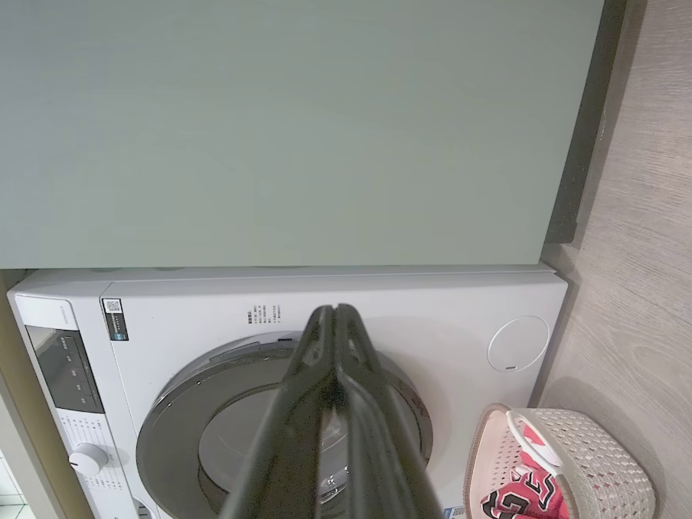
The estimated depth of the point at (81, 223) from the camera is 47.5 cm.
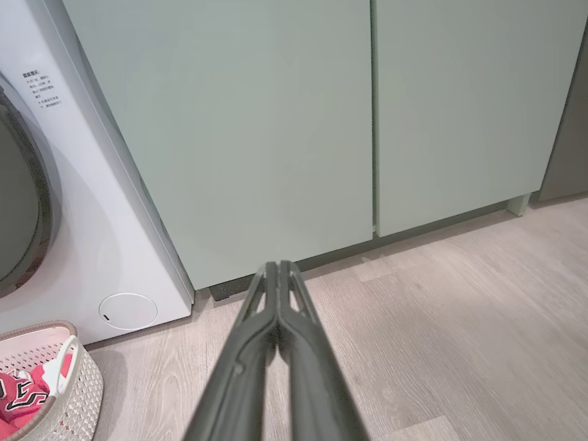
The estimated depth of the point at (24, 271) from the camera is 48.4 cm.
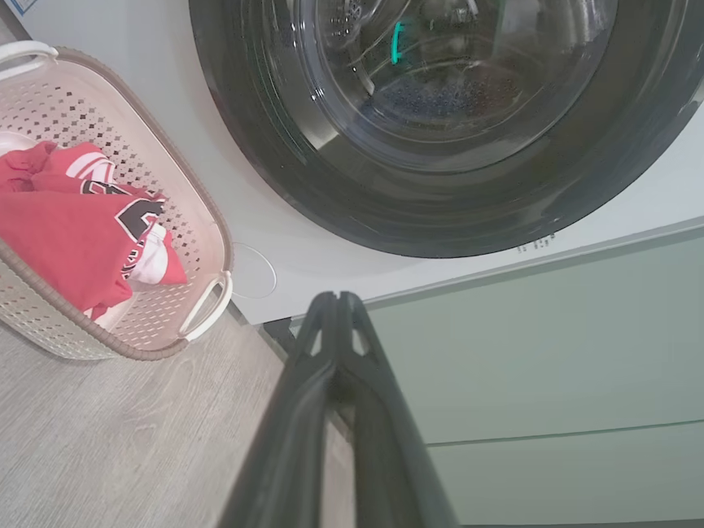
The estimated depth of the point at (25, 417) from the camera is 39.9 cm.
